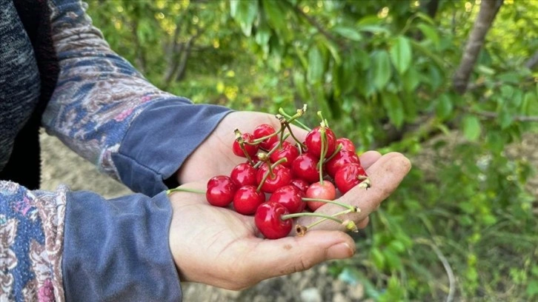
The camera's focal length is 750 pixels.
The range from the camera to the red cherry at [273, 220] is 41.4 centimetres.
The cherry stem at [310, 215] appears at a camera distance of 41.3 centimetres.
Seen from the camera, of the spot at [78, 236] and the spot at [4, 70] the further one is the spot at [4, 70].
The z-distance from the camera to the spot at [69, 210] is 37.9 centimetres.
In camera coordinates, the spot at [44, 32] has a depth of 47.4 centimetres.
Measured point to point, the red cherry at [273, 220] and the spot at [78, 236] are 10.5 centimetres apart.
